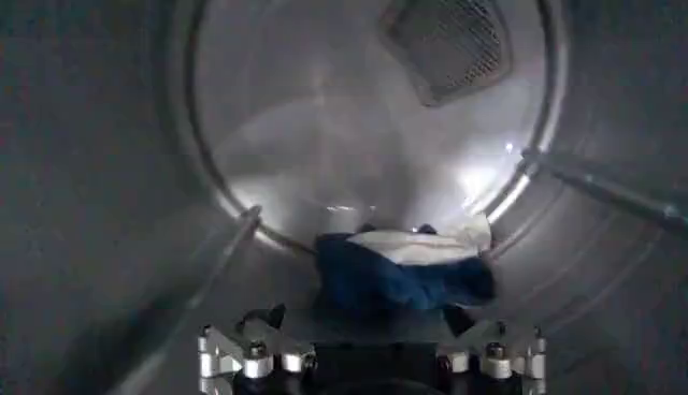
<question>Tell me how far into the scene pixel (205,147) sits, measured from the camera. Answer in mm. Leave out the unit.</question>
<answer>595</answer>
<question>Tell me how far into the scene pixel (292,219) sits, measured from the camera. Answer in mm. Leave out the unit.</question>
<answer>653</answer>
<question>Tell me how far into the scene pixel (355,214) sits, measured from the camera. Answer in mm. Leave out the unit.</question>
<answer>675</answer>
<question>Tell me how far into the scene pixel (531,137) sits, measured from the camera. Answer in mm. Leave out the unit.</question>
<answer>580</answer>
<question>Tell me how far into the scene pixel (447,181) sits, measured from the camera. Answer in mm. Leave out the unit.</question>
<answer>644</answer>
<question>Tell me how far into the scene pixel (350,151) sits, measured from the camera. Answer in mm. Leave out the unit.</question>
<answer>659</answer>
